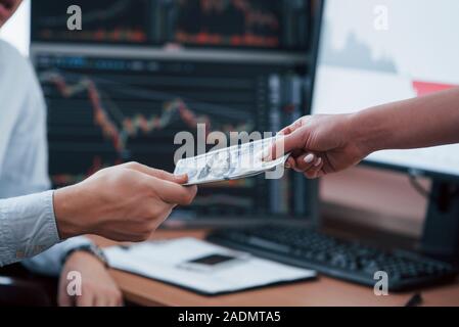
Question: the wristwatch or the banknote seen at (229,162) nearer to camera
Reply in plain English.
Answer: When the wristwatch and the banknote seen at (229,162) are compared by distance to the camera, the closer is the banknote.

Question: What's the depth to the black computer keyboard? Reply in plain English.
Answer: The depth at the black computer keyboard is 1.64 meters.

Question: What distance separates the white paper sheet from the camera? Reply in plain English.
Answer: The range from the camera to the white paper sheet is 1.56 meters.

Question: For this image, is the camera closer to the surface at (295,267) or not, when compared with the surface at (348,220)? (Y/N)
Answer: Y

